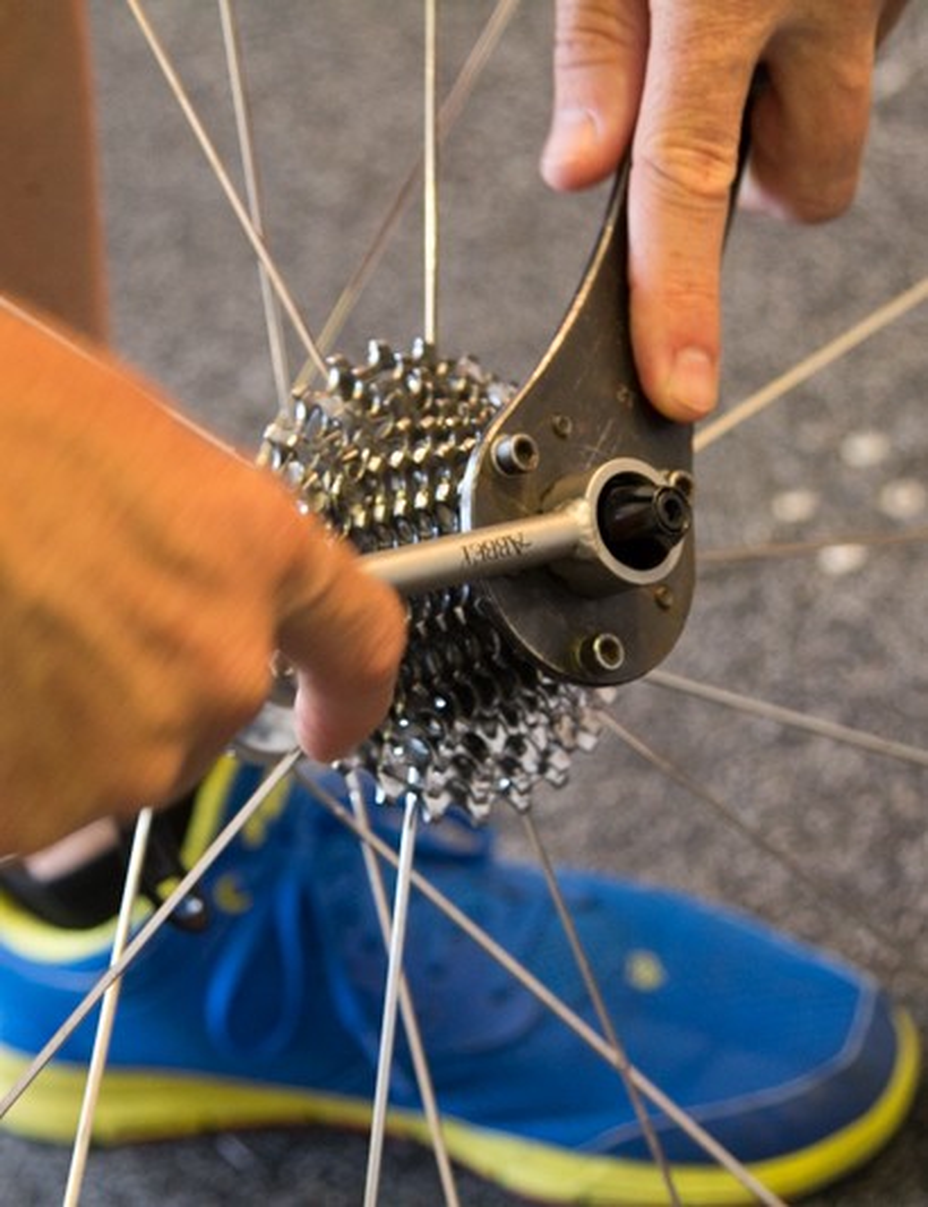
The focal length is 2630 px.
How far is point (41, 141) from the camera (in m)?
0.727
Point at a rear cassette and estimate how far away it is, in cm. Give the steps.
Position in the image: (453, 632)
Edges: (372, 343), (490, 809)
Span in pixels = √((490 − 372)² + (809 − 343)²) = 481 px
Real span ≈ 10.8 cm
Distance = focal length × real span ÷ span in pixels = 2630 × 10.8 ÷ 481 = 59.1 cm
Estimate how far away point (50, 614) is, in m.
0.431
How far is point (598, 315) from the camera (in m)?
0.605
